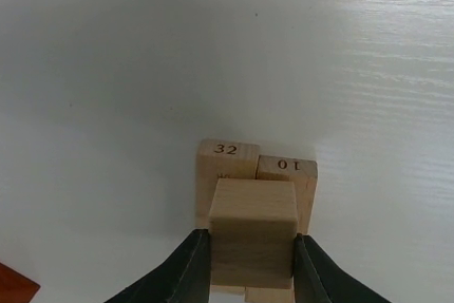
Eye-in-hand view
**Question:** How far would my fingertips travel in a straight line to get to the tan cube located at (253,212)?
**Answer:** 0.015 meters

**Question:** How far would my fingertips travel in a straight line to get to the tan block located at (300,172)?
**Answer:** 0.037 meters

